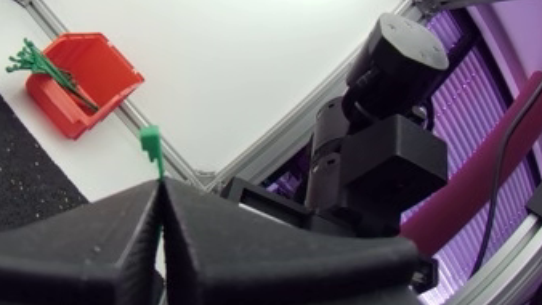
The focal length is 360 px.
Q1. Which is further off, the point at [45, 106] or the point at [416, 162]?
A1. point at [45, 106]

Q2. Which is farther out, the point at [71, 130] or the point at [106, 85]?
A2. point at [106, 85]

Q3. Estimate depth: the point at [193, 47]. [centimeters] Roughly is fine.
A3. 80

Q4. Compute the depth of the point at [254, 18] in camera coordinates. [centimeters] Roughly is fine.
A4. 80

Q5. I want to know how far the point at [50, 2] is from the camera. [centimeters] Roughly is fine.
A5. 73

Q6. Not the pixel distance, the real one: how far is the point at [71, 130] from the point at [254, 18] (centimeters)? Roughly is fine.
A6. 48

